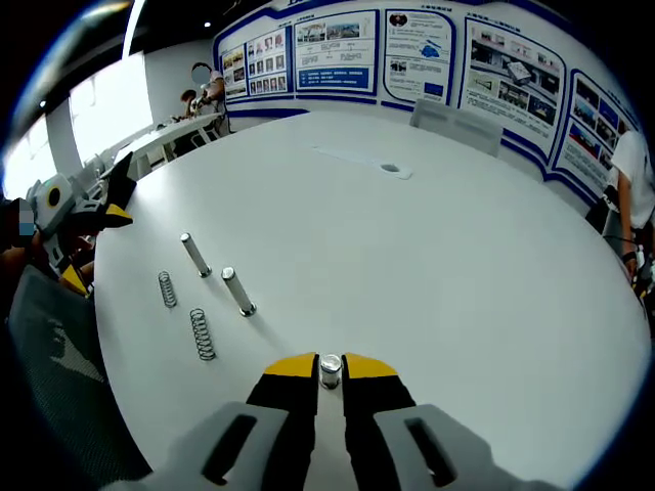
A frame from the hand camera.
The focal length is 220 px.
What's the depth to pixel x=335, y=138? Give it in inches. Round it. 23 inches
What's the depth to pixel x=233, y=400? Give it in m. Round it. 0.13 metres
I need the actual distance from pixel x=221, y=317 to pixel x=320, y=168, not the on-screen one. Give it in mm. 341 millimetres
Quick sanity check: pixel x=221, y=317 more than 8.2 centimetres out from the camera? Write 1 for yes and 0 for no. 1
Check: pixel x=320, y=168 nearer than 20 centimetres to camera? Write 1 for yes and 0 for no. 0
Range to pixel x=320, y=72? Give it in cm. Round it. 185 centimetres
